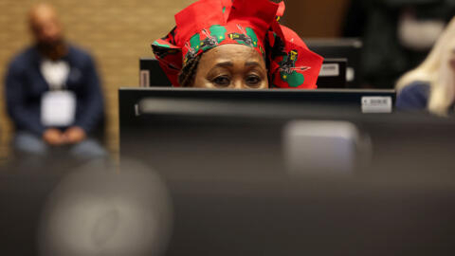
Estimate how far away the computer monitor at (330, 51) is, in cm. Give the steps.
Opposite edges: (306, 43), (362, 43)
Actual span ≈ 12.1 cm
Span in pixels = 362 - 306 = 56 px
Focal length ≈ 1650 px
Depth = focal length * actual span / span in pixels = 1650 * 12.1 / 56 = 356.5 cm
